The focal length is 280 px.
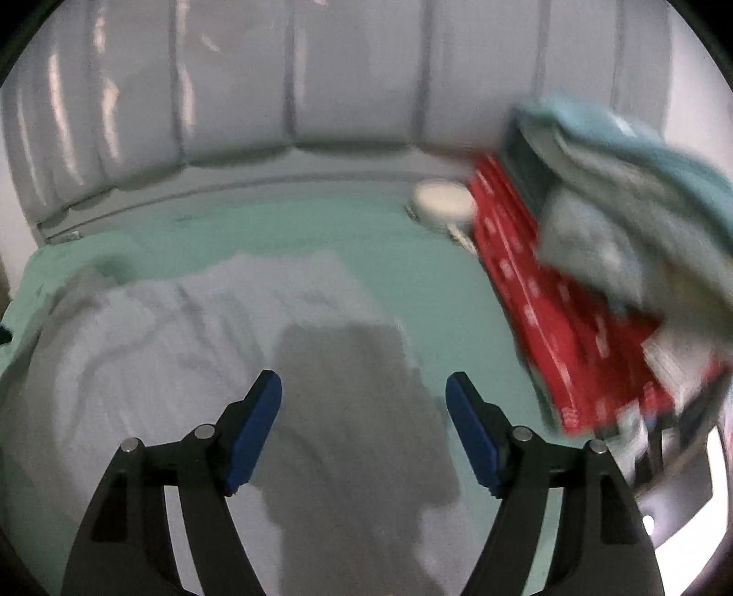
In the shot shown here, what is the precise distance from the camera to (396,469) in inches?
6.62

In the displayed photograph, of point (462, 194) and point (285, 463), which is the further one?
point (462, 194)

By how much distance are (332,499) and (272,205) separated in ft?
1.244

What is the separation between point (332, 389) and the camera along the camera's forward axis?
0.201 meters

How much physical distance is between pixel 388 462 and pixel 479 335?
0.150m

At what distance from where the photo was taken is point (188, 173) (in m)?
0.341

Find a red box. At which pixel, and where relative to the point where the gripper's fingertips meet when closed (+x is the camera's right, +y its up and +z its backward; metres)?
[563, 330], offset (0.169, 0.015, -0.065)

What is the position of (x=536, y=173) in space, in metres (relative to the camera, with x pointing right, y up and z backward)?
(0.186, 0.142, -0.235)

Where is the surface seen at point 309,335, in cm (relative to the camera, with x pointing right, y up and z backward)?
(-4.6, -2.6, -23.3)

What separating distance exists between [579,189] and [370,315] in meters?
0.225

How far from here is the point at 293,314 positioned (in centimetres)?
25.1

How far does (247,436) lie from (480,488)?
0.177 meters

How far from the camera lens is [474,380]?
22.3cm

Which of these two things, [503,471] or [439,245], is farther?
[439,245]

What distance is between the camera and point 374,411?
195 mm

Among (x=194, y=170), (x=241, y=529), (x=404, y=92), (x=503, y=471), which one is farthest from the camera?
(x=194, y=170)

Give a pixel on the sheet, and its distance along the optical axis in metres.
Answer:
(412, 284), 0.295 metres

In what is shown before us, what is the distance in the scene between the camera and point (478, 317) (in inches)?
10.65

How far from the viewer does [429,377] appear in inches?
8.76
